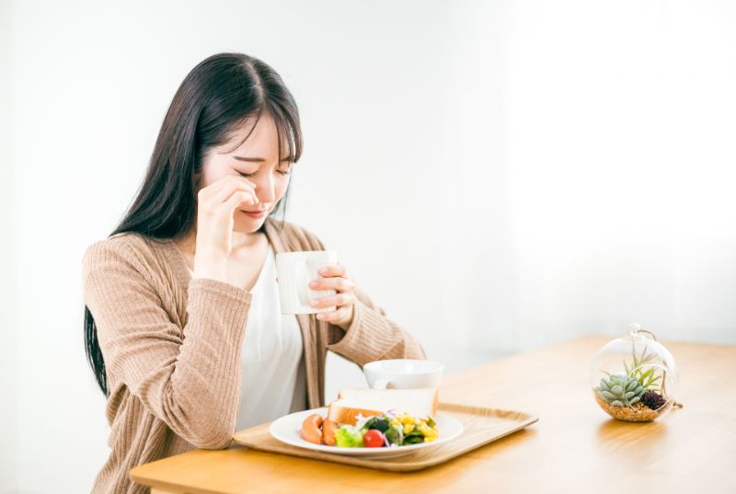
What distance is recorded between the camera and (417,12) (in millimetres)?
2203

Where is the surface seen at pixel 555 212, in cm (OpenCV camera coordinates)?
(46, -9, 200)

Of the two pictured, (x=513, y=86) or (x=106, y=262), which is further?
(x=513, y=86)

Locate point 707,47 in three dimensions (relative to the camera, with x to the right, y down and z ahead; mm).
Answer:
(759, -446, 1806)

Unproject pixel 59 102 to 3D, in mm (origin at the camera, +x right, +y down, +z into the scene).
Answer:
(-1107, -518, 2900)

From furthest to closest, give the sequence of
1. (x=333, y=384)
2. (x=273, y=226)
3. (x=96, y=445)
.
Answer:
1. (x=96, y=445)
2. (x=333, y=384)
3. (x=273, y=226)

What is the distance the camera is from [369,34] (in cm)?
229

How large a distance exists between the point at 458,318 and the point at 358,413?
1.20 m

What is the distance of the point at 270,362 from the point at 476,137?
960 mm

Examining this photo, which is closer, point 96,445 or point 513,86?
point 513,86

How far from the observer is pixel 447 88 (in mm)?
2150

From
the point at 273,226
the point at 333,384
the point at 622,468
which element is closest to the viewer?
the point at 622,468

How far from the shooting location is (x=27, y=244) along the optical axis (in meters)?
2.99

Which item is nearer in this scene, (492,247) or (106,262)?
(106,262)

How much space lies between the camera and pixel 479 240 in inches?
83.4

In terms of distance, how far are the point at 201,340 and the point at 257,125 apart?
370 mm

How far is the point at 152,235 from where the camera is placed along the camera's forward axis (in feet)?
4.36

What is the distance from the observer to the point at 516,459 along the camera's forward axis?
96 centimetres

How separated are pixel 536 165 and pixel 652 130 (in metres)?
0.28

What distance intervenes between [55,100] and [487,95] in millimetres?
1657

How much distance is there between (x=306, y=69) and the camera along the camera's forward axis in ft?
7.86

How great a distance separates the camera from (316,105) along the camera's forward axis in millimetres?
2400

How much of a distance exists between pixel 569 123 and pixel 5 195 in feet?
6.93
